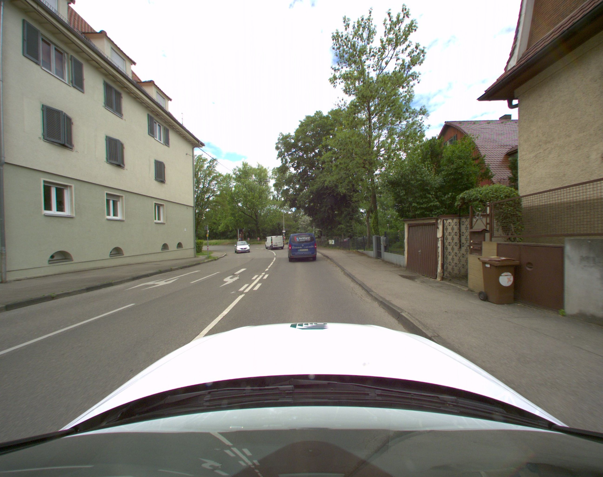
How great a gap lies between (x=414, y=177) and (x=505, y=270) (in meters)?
5.93

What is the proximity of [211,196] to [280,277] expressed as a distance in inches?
1428

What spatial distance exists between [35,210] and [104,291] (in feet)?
16.6

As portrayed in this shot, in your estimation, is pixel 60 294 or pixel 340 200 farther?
pixel 340 200

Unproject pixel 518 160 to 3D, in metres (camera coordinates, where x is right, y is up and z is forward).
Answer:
(5.53, 1.97, 5.87)

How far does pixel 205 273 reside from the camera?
11172 millimetres

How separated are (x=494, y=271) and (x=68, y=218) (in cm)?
1575

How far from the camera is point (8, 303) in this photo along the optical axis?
5.67 meters

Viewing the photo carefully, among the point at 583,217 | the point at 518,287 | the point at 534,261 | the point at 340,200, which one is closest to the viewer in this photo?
the point at 583,217

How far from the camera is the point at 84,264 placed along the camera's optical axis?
11.0m

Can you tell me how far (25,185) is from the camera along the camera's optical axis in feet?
28.4

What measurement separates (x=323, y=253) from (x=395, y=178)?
10.2 metres

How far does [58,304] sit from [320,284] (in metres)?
7.34

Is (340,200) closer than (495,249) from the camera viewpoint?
No

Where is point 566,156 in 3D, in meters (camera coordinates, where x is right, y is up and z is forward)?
(5.54, 1.69, 4.79)

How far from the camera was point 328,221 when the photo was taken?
2802cm

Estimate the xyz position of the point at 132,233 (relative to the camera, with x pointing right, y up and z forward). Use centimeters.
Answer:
(-1077, 25, 1407)

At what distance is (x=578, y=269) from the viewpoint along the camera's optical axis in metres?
3.53

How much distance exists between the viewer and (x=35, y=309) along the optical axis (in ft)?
18.7

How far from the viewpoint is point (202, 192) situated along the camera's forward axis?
3918 centimetres

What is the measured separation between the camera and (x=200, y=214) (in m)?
37.1

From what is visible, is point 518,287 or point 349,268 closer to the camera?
point 518,287

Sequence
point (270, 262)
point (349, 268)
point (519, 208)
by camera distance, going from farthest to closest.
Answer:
1. point (270, 262)
2. point (349, 268)
3. point (519, 208)
